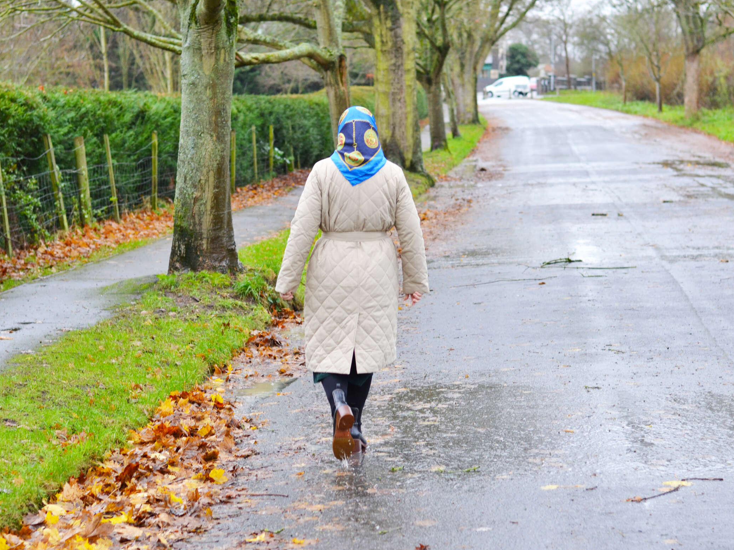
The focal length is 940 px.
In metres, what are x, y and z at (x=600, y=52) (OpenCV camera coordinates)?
(19.44, -18.57, 78.00)

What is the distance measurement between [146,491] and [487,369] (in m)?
3.14

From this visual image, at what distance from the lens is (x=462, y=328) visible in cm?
874

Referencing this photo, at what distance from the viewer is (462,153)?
3310 cm

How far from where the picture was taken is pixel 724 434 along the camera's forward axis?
17.8 ft

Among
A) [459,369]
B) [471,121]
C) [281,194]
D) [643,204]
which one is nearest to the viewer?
[459,369]

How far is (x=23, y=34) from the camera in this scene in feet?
78.0

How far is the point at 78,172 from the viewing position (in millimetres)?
14606

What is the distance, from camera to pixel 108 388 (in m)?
6.67

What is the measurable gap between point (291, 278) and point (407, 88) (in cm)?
2014

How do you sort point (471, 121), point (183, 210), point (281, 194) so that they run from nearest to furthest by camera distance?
point (183, 210) → point (281, 194) → point (471, 121)

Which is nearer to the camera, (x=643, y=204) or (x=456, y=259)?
(x=456, y=259)

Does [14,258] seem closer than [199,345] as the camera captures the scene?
No

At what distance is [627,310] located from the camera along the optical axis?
9.02 metres

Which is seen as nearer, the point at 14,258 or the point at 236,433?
the point at 236,433

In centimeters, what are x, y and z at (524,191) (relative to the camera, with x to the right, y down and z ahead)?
(352, -185, 2088)

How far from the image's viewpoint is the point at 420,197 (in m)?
20.6

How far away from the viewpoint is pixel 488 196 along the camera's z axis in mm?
20604

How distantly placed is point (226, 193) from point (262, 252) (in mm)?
2610

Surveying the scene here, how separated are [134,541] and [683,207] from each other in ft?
47.6

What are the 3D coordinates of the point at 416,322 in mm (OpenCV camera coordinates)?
(483, 466, 9155)

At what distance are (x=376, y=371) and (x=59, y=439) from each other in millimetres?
1943

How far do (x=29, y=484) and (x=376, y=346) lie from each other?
1.95m
